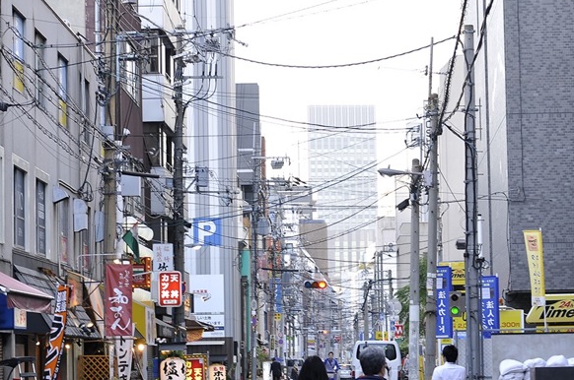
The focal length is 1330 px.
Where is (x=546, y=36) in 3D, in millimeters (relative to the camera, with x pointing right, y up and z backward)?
(7357, 4346, -37722)

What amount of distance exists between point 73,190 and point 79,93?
294cm

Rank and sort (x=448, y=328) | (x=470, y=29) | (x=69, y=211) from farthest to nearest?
(x=69, y=211) > (x=448, y=328) > (x=470, y=29)

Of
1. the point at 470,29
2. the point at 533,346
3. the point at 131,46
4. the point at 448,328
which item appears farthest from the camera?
the point at 131,46

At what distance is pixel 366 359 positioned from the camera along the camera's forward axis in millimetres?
11368

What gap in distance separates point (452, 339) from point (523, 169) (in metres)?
5.65

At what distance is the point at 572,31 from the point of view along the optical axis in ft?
123

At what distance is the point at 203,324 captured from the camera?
5474cm

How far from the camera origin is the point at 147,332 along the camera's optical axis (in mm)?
44398

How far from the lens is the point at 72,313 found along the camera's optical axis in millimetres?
36235

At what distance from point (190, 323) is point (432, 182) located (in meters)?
22.2

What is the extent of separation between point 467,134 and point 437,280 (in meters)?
7.18

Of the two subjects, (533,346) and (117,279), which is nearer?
(533,346)

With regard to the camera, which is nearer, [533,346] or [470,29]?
[533,346]

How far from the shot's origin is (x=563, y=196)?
3700cm

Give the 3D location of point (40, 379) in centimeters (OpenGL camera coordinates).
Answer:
(-601, -464, -3228)

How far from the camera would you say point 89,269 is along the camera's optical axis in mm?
41930

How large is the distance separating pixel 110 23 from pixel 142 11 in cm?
2170

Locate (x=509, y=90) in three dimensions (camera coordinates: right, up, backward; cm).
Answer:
(630, 284, -3771)

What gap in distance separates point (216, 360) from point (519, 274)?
143 ft

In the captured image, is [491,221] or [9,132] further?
[491,221]

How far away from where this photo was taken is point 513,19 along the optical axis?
37.9 metres

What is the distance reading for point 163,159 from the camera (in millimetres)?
57652
